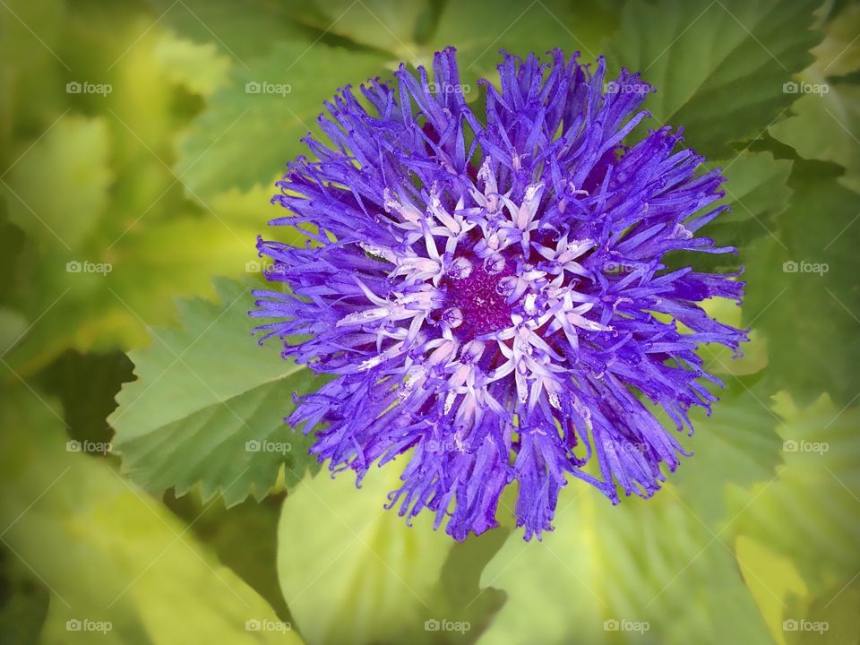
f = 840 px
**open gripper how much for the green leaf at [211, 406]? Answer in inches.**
0.7 inches

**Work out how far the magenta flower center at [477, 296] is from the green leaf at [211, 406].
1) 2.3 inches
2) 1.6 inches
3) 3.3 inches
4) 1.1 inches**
4

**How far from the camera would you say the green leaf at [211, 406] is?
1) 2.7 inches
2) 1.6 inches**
1

